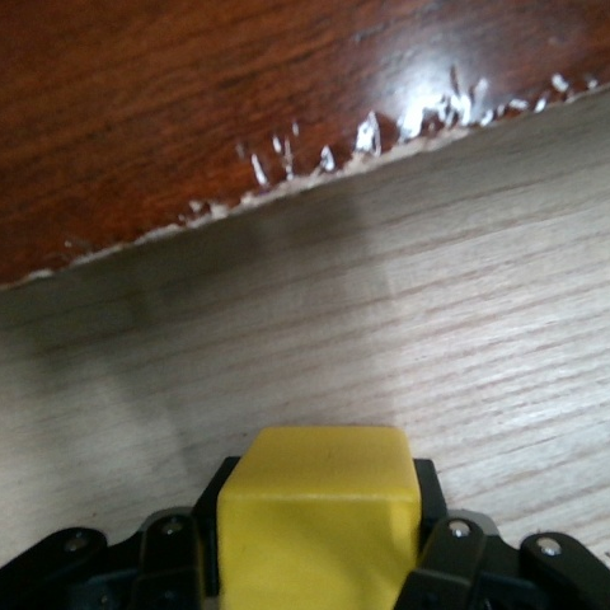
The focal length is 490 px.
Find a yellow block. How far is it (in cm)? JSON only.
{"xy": [319, 502], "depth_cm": 11.9}
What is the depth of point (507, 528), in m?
0.174
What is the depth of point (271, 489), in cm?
12.1
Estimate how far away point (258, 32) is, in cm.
8.1
